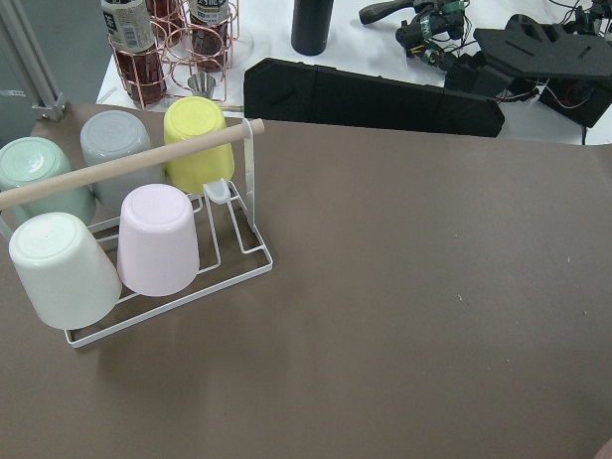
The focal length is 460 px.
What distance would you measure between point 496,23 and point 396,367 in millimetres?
863

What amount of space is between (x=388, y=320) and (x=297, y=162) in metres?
0.245

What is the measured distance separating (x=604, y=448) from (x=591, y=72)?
0.612 metres

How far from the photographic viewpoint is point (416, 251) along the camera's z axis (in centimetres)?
57.5

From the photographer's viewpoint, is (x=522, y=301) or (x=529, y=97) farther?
(x=529, y=97)

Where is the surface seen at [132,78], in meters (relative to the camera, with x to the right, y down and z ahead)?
(-0.273, -0.237, 0.726)

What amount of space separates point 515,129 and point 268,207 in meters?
0.534

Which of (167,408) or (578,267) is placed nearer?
(167,408)

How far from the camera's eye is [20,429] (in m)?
0.426

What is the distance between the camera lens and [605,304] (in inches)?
22.24

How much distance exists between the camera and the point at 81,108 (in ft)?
2.024

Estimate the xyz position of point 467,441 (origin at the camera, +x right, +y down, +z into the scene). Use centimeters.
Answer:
(16.3, 21.4, 46.4)

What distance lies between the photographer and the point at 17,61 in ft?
1.710

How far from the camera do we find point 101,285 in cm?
39.1

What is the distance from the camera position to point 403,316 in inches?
20.77

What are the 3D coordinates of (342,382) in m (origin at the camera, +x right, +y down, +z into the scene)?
(0.038, 0.159, 0.482)

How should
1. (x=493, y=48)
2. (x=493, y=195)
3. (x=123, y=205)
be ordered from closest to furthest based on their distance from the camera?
(x=123, y=205)
(x=493, y=195)
(x=493, y=48)

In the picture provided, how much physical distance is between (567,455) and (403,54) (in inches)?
29.54

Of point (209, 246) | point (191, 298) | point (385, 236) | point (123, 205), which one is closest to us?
point (123, 205)

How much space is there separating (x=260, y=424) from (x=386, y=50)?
30.05 inches

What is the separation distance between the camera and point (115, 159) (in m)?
0.385

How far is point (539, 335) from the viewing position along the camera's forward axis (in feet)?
1.753

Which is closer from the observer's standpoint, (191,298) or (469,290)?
(191,298)
